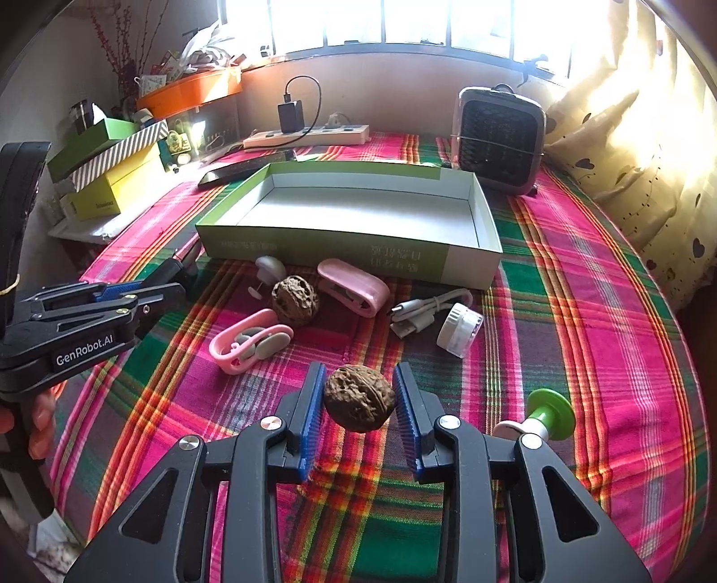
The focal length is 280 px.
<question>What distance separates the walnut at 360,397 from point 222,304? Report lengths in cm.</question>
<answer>around 13.9 cm</answer>
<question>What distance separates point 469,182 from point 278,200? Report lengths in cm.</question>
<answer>around 21.4 cm</answer>
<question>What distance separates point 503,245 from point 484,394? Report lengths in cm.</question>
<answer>around 15.2 cm</answer>
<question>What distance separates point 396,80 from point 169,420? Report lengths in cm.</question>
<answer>around 66.8 cm</answer>
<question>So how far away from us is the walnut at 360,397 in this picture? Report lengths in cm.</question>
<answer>around 10.1 cm</answer>
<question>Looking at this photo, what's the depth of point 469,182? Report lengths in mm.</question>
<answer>around 262 mm</answer>
